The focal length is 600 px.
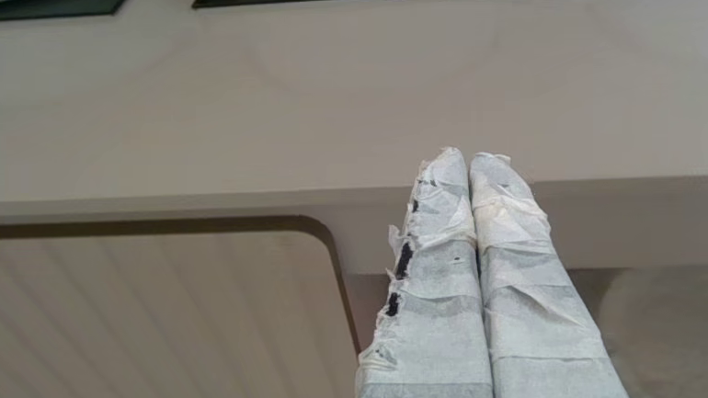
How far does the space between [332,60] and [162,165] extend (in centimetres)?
15.8

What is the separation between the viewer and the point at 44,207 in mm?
410

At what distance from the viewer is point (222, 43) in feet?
1.738

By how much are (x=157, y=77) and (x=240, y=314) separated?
0.204 meters

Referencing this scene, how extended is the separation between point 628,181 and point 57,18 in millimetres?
545

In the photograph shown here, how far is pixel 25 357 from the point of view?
1.746 ft

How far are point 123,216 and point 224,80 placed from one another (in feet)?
0.451

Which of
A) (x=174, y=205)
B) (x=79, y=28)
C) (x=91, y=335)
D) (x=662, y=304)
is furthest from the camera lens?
(x=662, y=304)

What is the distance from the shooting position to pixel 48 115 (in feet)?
1.587

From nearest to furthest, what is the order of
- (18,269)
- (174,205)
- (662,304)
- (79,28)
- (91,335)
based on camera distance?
(174,205), (18,269), (91,335), (79,28), (662,304)

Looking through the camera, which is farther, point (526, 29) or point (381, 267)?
point (526, 29)

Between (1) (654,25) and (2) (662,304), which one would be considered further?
(2) (662,304)

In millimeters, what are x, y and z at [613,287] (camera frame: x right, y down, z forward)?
(352, 120, 766)

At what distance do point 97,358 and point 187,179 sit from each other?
22.0cm

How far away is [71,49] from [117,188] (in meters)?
0.217

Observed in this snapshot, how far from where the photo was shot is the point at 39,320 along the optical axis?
493 mm

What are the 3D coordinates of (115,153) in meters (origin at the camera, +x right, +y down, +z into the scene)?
(-0.165, -0.031, 0.435)

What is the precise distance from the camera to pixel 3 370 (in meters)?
0.552

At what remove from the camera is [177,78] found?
49.8 centimetres

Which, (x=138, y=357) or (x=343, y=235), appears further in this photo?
(x=138, y=357)

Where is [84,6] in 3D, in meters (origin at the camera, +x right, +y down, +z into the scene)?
(-0.261, -0.188, 0.612)

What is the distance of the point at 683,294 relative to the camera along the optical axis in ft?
2.411

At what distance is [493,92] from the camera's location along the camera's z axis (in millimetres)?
426
